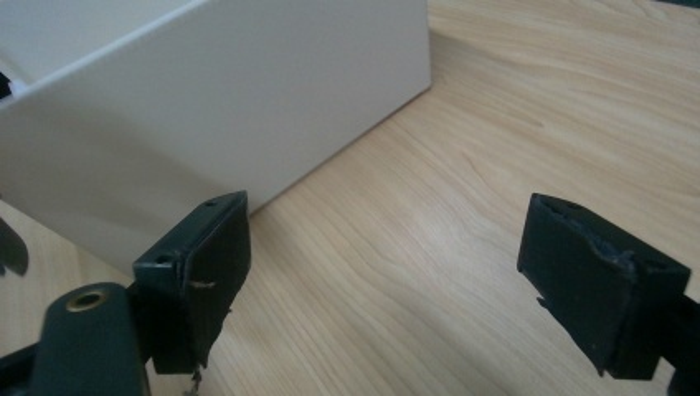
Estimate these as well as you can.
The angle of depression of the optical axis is 51 deg.
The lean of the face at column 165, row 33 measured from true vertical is 2 deg.
